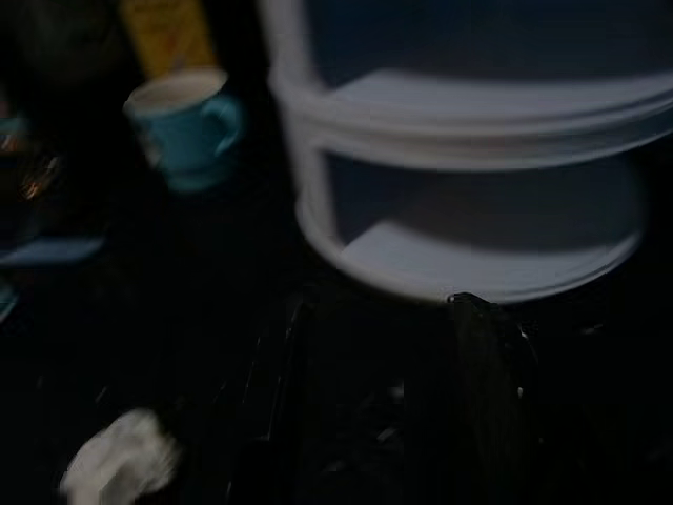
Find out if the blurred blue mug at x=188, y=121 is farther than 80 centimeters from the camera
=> No.
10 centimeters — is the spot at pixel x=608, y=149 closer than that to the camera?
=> No.
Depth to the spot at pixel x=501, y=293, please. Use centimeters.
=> 24 centimeters.
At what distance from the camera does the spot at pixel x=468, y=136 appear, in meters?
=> 0.18 meters.
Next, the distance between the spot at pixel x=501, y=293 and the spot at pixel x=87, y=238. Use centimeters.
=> 32 centimeters.
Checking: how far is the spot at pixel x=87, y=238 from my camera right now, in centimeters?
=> 35 centimeters.
